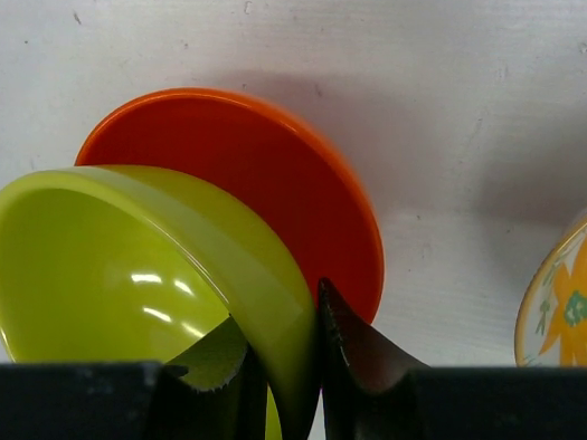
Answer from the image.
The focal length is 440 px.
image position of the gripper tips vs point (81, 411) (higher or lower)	higher
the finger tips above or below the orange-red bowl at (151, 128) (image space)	below
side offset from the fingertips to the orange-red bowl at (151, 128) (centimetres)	left by 4.9
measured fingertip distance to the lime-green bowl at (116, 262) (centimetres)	6.8
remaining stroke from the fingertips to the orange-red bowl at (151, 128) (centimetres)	3.6
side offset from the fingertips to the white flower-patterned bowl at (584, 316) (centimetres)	right by 10.9
